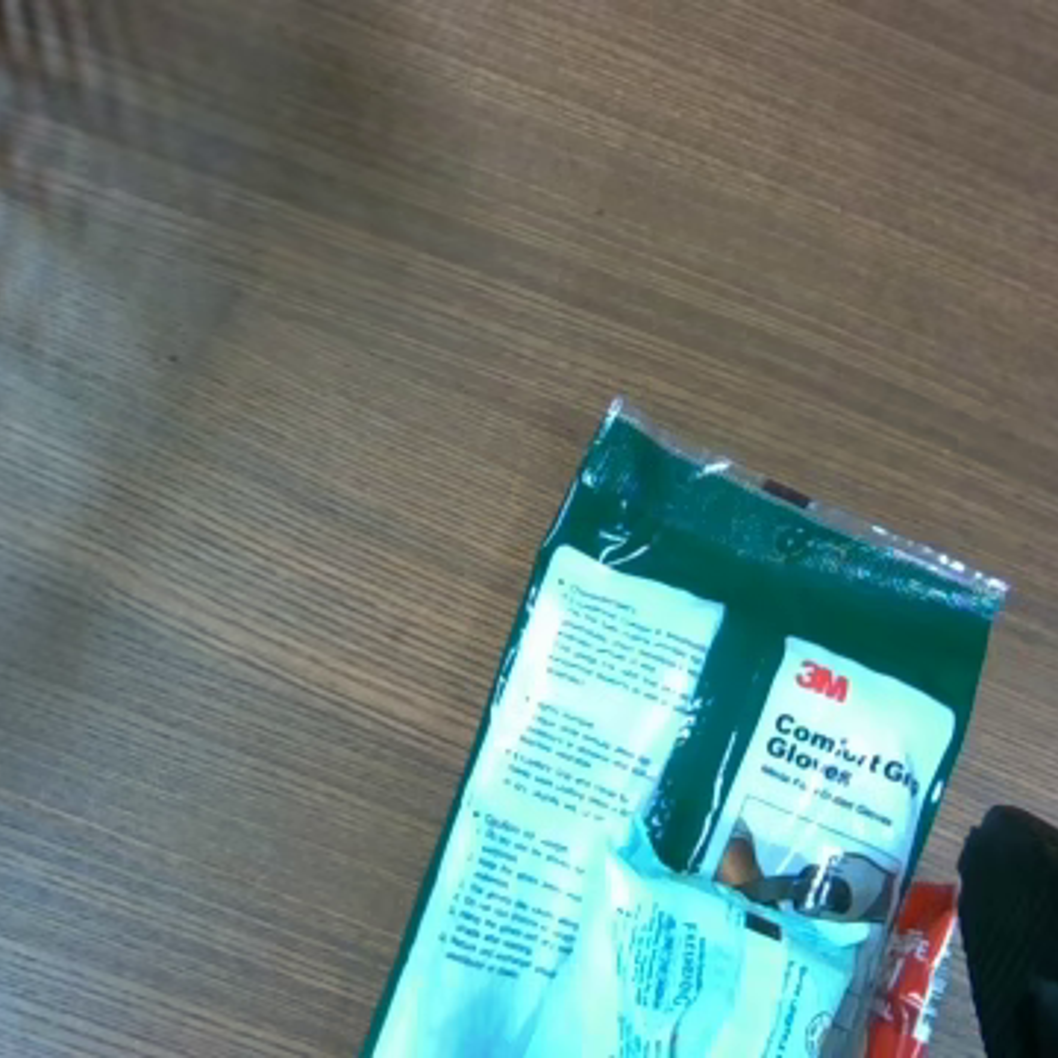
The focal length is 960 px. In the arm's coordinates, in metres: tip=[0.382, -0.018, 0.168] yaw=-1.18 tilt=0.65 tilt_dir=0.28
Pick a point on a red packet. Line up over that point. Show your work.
Red packet: pixel (912, 985)
Where the gripper would land: (407, 769)
Error right in the image ≈ 0.132 m
Error up in the image ≈ -0.053 m
Image right, in the arm's axes = (cos(yaw), sin(yaw)) = (cos(-1.18), sin(-1.18)) = (0.381, -0.925)
Image up, in the arm's axes = (-sin(yaw), cos(yaw)) = (0.925, 0.381)
Move = error right · image right + error up · image up = 0.132 · (0.381, -0.925) + (-0.053) · (0.925, 0.381) = (0.001, -0.142) m
Target = tip + move = (0.382, -0.018) + (0.001, -0.142) = (0.383, -0.160) m
Distance to move = √(0.001² + (-0.142)²) = 0.142 m
Already lined up (within 0.02 m)? 0.142 ≥ 0.02, so no
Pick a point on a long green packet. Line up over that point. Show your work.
Long green packet: pixel (730, 709)
Where the gripper would land: (407, 769)
Error right in the image ≈ 0.089 m
Error up in the image ≈ 0.017 m
Image right, in the arm's axes = (cos(yaw), sin(yaw)) = (cos(-1.18), sin(-1.18)) = (0.381, -0.925)
Image up, in the arm's axes = (-sin(yaw), cos(yaw)) = (0.925, 0.381)
Move = error right · image right + error up · image up = 0.089 · (0.381, -0.925) + 0.017 · (0.925, 0.381) = (0.050, -0.076) m
Target = tip + move = (0.382, -0.018) + (0.050, -0.076) = (0.432, -0.094) m
Distance to move = √(0.050² + (-0.076)²) = 0.091 m
Already lined up (within 0.02 m)? 0.091 ≥ 0.02, so no
